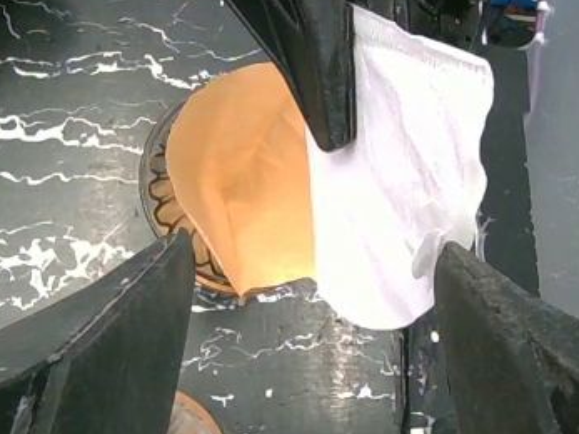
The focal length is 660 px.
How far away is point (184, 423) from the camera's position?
1.131 ft

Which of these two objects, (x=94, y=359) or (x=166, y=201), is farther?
(x=166, y=201)

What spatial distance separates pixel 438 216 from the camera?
0.16 m

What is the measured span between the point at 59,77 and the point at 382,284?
42.0cm

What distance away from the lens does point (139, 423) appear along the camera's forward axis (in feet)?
0.37

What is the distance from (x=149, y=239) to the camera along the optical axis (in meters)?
0.51

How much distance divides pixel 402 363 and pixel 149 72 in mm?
314

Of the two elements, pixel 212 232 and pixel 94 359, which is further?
pixel 212 232

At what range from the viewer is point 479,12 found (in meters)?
0.59

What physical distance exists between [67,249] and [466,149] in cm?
41.3

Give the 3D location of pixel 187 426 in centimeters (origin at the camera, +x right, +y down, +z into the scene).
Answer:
(-5.2, 10.7, 34.5)

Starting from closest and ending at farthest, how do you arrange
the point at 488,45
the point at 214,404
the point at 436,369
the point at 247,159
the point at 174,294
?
the point at 174,294
the point at 247,159
the point at 214,404
the point at 436,369
the point at 488,45

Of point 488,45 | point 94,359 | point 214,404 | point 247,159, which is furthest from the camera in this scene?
point 488,45

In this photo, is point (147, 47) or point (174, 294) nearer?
point (174, 294)

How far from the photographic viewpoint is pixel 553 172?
0.58 meters

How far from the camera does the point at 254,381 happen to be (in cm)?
50.0

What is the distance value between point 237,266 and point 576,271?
37.5cm

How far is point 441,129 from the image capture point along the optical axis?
15.3 cm

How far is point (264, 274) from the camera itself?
0.30 m

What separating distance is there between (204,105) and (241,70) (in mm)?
24

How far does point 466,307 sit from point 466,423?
21 mm

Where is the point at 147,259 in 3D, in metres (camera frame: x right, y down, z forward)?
(-0.028, 0.008, 0.130)

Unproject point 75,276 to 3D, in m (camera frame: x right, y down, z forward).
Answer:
(-0.159, 0.044, 0.499)
